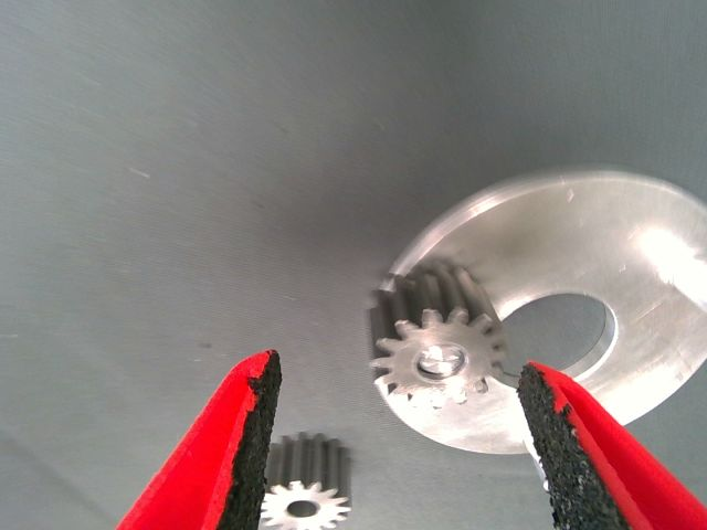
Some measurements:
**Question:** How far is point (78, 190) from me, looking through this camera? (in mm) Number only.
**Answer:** 129

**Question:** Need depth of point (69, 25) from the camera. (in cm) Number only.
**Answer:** 10.7

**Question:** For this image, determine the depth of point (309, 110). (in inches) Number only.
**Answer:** 4.7

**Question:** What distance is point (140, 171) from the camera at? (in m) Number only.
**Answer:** 0.127

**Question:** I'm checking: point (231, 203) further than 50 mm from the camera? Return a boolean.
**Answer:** true

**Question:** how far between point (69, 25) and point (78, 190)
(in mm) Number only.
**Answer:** 45

